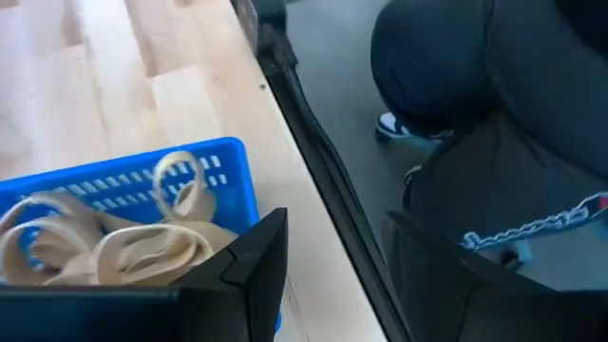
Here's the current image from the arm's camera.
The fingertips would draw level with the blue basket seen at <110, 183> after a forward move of 7.8 cm.
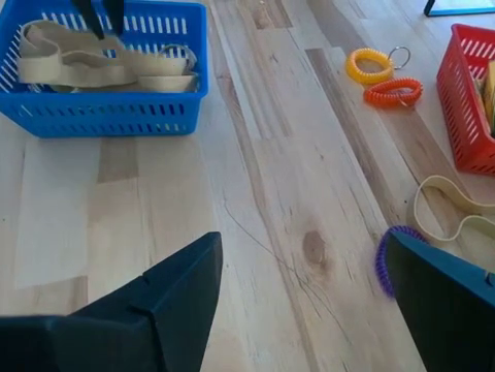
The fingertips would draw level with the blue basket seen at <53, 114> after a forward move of 14.3 cm.
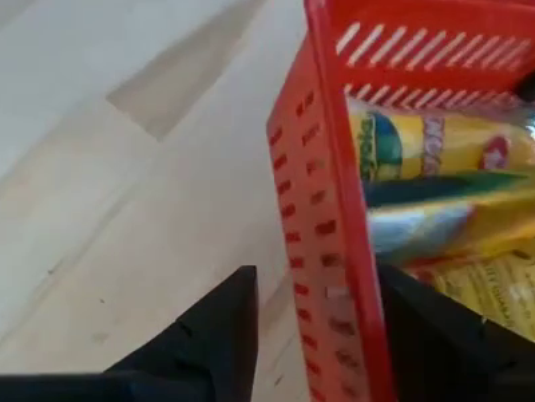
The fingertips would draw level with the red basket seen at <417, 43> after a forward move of 2.9 cm.
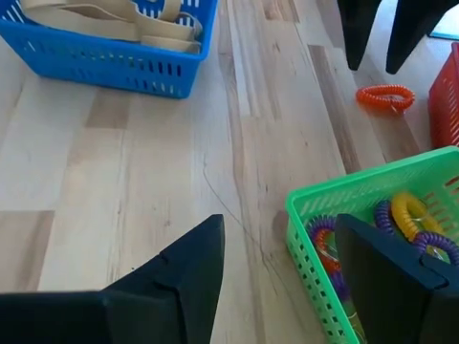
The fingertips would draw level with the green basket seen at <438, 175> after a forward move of 12.7 cm.
